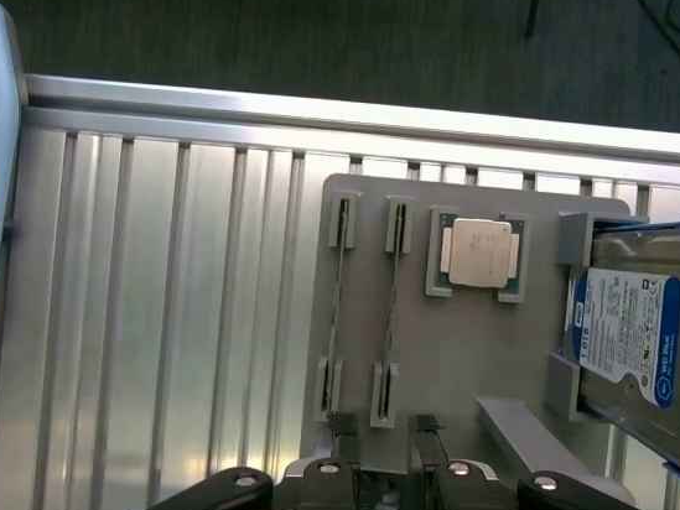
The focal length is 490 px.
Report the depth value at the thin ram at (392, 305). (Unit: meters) 0.323 m
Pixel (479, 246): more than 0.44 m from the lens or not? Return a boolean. false
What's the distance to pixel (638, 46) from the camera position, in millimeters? 1164 mm
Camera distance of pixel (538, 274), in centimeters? 32.1 cm
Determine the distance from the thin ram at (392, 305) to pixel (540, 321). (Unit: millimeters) 101 mm
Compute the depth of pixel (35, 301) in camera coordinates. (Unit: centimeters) 34.5 cm
